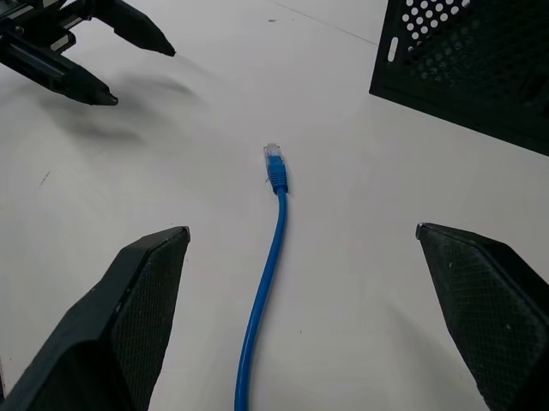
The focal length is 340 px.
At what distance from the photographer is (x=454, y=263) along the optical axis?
8.4 cm

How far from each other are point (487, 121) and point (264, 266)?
0.206m

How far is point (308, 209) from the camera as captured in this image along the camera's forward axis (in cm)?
20.5

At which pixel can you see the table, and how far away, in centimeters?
[343, 257], 18.0 centimeters

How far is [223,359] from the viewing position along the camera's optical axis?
0.145 meters

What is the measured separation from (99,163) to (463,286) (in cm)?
23.6

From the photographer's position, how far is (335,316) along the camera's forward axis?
0.522ft

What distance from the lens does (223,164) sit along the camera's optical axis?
232 millimetres

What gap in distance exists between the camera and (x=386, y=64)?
0.885 ft

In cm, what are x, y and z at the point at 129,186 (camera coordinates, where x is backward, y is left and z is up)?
(-22.4, 9.3, 1.3)

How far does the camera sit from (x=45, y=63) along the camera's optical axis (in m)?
0.215

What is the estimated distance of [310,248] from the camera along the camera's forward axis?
7.29 inches

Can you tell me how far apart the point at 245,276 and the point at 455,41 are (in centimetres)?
21.9

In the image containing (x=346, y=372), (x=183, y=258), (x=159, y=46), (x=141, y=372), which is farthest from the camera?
(x=159, y=46)

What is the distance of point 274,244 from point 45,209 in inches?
5.86

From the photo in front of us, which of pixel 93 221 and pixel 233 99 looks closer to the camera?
pixel 93 221

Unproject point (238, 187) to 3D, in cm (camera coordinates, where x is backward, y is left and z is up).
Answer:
(-21.6, 2.0, 1.1)

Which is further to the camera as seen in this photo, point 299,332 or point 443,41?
point 443,41
